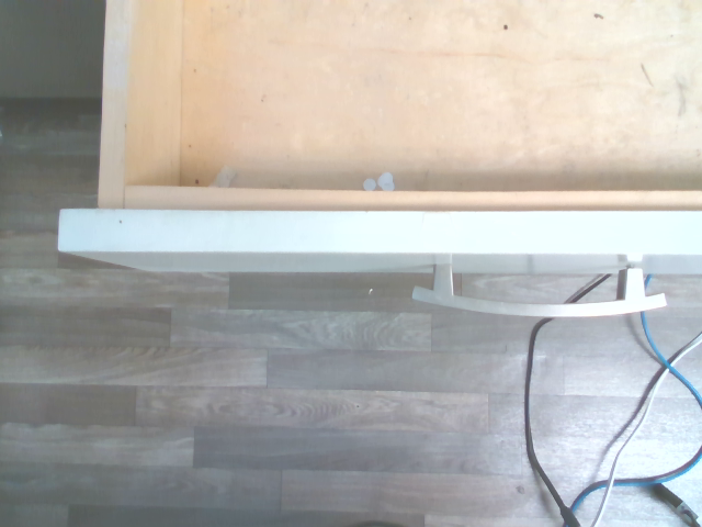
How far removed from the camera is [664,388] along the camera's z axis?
1.104 meters

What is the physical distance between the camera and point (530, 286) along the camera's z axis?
112.4cm

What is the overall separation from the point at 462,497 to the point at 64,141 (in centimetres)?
91.3

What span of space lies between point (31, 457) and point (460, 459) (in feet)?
2.375

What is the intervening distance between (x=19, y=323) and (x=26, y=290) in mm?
58

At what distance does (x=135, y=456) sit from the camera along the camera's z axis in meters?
1.132

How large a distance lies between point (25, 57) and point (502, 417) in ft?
3.312

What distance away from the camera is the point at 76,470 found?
113.4 cm

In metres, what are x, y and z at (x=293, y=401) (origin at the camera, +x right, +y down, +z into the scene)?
(-0.100, 0.241, 1.127)

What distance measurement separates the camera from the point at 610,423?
3.618 ft

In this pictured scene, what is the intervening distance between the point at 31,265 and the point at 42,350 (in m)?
0.149

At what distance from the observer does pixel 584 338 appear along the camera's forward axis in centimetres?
111.4

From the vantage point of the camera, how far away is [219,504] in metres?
1.121

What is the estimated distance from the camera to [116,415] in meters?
1.138

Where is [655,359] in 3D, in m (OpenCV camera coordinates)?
(0.500, 0.167, 1.108)

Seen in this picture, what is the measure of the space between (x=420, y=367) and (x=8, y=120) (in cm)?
83.8

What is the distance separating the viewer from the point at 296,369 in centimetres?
113.0

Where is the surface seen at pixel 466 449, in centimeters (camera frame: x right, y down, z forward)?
(19.0, 31.7, 110.9)
